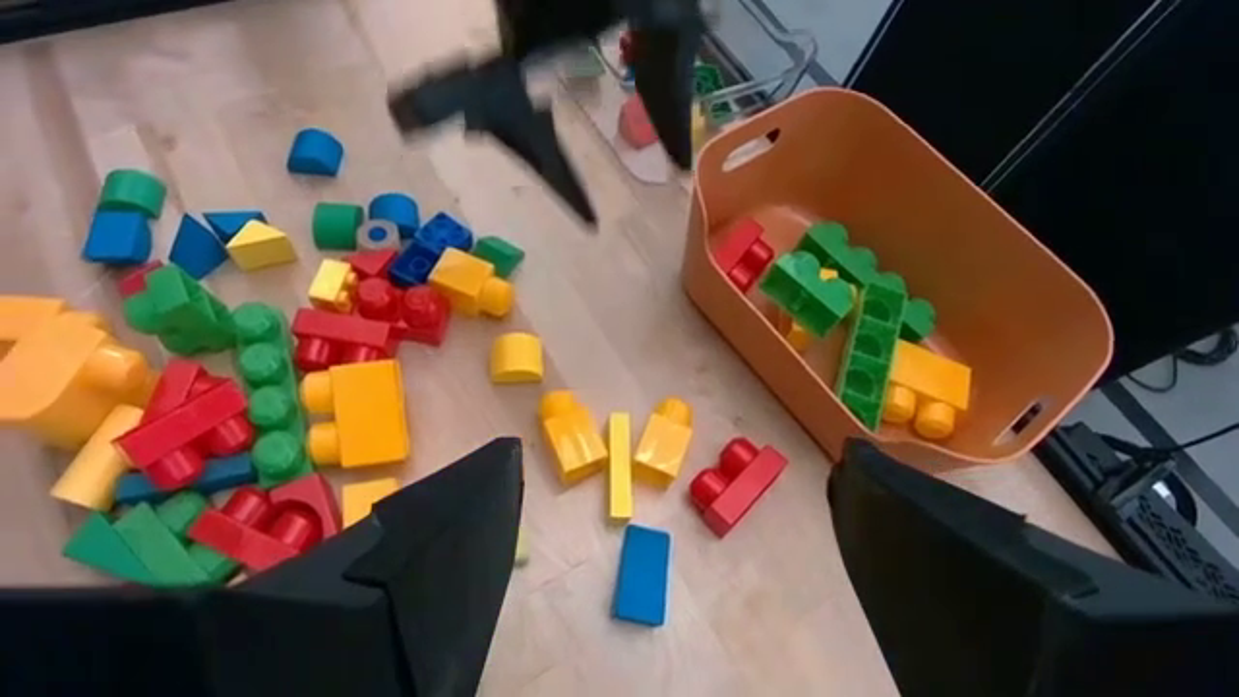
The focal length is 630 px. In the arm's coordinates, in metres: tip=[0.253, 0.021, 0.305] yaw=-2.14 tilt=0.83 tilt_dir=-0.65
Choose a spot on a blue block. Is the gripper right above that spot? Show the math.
Blue block: pixel (639, 606)
Going straight down, the gripper lands at: (595, 606)
Gap right in the image: about 0.026 m
Gap up in the image: about -0.001 m
Image right, in the arm's axes = (cos(yaw), sin(yaw)) = (cos(-2.14), sin(-2.14)) = (-0.539, -0.842)
Image up, in the arm's axes = (-sin(yaw), cos(yaw)) = (0.842, -0.539)
Move = gap right * image right + gap up * image up = 0.026 * (-0.539, -0.842) + (-0.001) * (0.842, -0.539) = (-0.015, -0.021) m
Target = tip + move = (0.253, 0.021) + (-0.015, -0.021) = (0.238, 0.000) m
Distance to move = sqrt((-0.015)^2 + (-0.021)^2) = 0.026 m
Lined up (within 0.02 m)? 0.026 >= 0.02, so no
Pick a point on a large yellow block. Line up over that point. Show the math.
Large yellow block: pixel (355, 390)
Going straight down, the gripper lands at: (595, 606)
Gap right in the image: about -0.155 m
Gap up in the image: about 0.119 m
Image right, in the arm's axes = (cos(yaw), sin(yaw)) = (cos(-2.14), sin(-2.14)) = (-0.539, -0.842)
Image up, in the arm's axes = (-sin(yaw), cos(yaw)) = (0.842, -0.539)
Move = gap right * image right + gap up * image up = -0.155 * (-0.539, -0.842) + 0.119 * (0.842, -0.539) = (0.184, 0.066) m
Target = tip + move = (0.253, 0.021) + (0.184, 0.066) = (0.437, 0.087) m
Distance to move = sqrt(0.184^2 + 0.066^2) = 0.195 m
Lined up before moving (within 0.02 m)? 0.195 >= 0.02, so no
